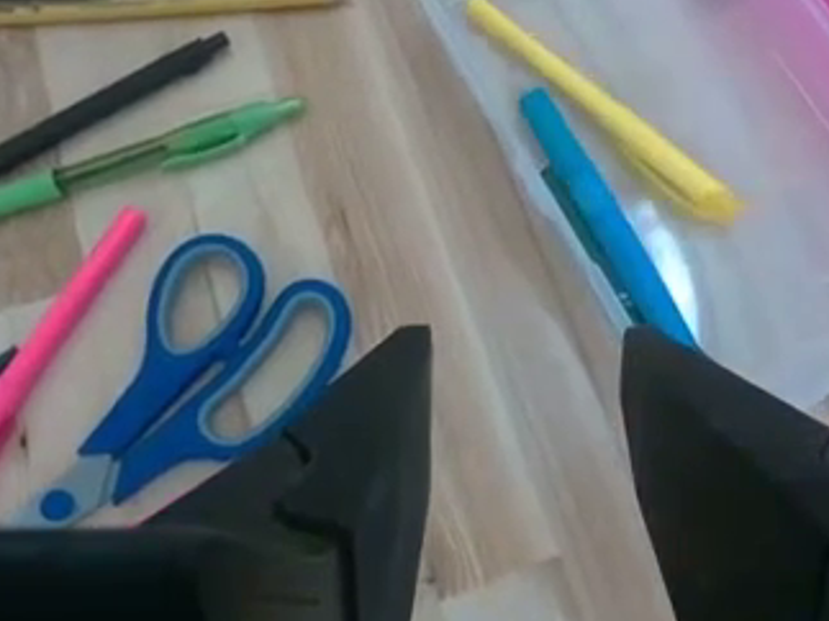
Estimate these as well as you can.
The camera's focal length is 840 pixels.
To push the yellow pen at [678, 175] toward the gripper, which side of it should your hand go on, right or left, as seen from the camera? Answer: Right
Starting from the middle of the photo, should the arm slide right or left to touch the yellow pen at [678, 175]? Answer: Right
